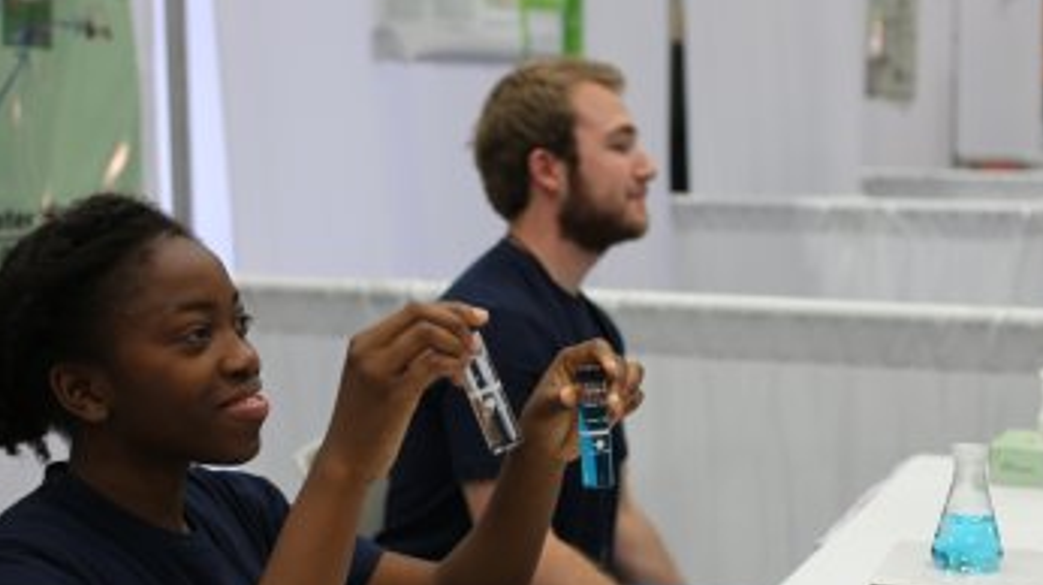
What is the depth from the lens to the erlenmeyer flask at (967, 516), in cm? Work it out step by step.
Edge pixels: (967, 442), (966, 574)
Actual span across the view ≈ 12.8 cm
Span in pixels = √((967 − 966)² + (574 − 442)²) = 132 px
Focal length ≈ 1760 px
Distance = focal length × actual span ÷ span in pixels = 1760 × 12.8 ÷ 132 = 170.7 cm
